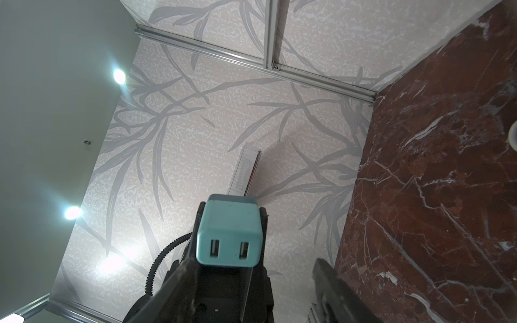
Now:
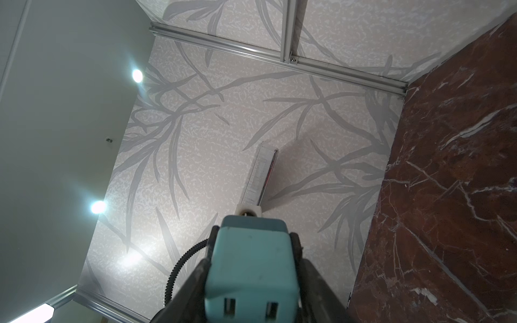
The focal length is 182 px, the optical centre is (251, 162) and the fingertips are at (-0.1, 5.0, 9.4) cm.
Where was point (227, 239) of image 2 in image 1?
[213, 206]
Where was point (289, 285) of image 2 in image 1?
[256, 231]
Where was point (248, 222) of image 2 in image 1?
[227, 197]
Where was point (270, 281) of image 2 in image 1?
[243, 228]
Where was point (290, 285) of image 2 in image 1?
[257, 231]
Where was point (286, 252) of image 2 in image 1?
[255, 213]
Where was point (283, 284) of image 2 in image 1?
[252, 230]
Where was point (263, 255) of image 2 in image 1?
[238, 217]
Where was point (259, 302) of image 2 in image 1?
[236, 242]
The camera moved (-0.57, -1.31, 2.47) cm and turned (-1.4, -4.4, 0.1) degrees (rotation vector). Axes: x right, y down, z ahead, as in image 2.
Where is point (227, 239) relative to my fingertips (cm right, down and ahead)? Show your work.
In image 1: (213, 206)
Lens distortion: small
Corrected for the turn = (213, 206) rotated by (1.4, 4.4, -0.1) degrees = (228, 201)
Parallax in y = 201 − 239 = -38 px
Pixels from centre = 201 − 162 = 39 px
Depth = (focal length × move down − pixels from centre × move ahead) / parallax = (182 × (-1.31) − 39 × 2.47) / (-38) = (-238.42 − 96.33) / (-38) = -334.75 / (-38) = 8.8 cm
Right of the camera ≈ -1.2 cm
Down from the camera ≈ 3.5 cm
From the fingertips = (right, down, depth) − fingertips = (-1.2, 3.5, 8.8) − (-0.1, 5.0, 9.4) = (-1.1, -1.5, -0.6) cm
Would the fingertips close on that exact spot? maybe
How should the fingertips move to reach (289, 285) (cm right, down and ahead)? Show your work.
In image 1: (256, 231)
Lens distortion: small
Corrected for the turn = (256, 231) rotated by (1.4, 4.4, -0.1) degrees = (270, 226)
Parallax in y = 226 − 285 = -59 px
Pixels from centre = 226 − 162 = 64 px
Depth = (focal length × move down − pixels from centre × move ahead) / parallax = (182 × (-1.31) − 64 × 2.47) / (-59) = (-238.42 − 158.08) / (-59) = -396.5 / (-59) = 6.7 cm
Right of the camera ≈ 1.4 cm
Down from the camera ≈ 4.2 cm
From the fingertips = (right, down, depth) − fingertips = (1.4, 4.2, 6.7) − (-0.1, 5.0, 9.4) = (1.5, -0.8, -2.7) cm
Would the fingertips close on that exact spot? no
